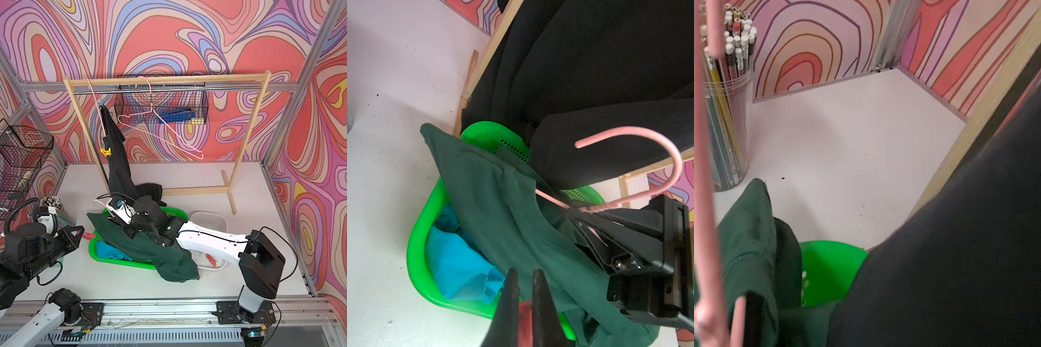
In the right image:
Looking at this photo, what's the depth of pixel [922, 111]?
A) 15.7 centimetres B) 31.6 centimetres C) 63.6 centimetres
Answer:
C
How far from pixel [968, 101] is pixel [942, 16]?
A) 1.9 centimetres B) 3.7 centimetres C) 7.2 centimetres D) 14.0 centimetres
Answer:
D
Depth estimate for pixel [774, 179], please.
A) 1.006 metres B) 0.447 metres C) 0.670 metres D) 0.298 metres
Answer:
B
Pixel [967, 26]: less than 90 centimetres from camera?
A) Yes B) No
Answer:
A
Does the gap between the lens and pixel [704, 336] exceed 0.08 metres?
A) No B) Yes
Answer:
A
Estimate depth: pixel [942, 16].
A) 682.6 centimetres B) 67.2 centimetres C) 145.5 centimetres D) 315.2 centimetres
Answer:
B
